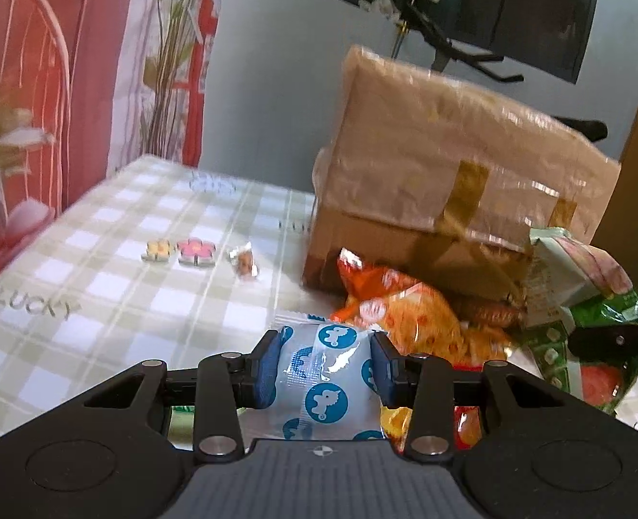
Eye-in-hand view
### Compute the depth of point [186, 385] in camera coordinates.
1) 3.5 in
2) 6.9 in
1)

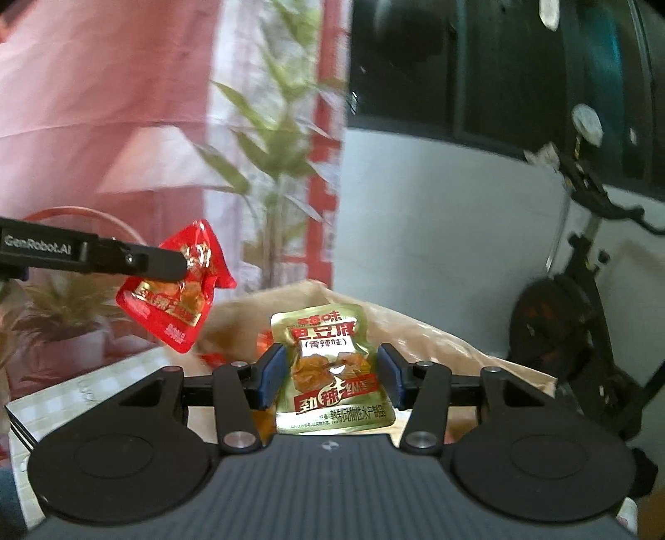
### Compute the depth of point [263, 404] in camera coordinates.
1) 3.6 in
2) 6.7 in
1)

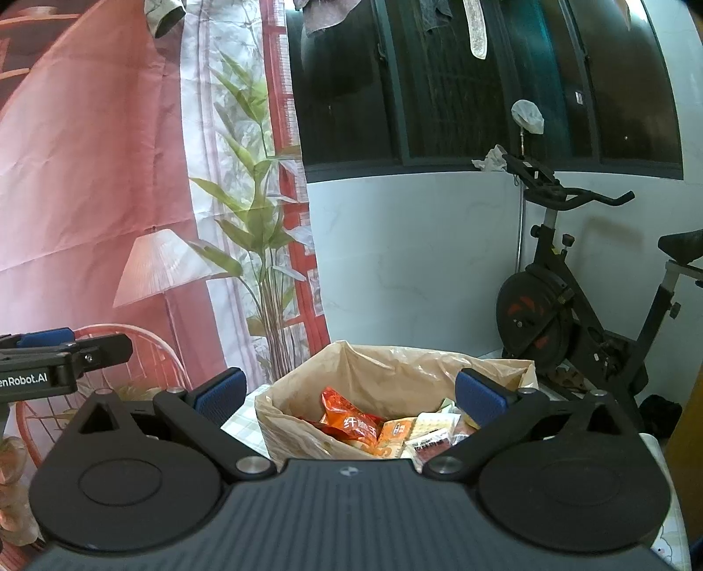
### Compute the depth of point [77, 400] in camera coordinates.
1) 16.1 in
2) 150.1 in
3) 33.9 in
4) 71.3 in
1)

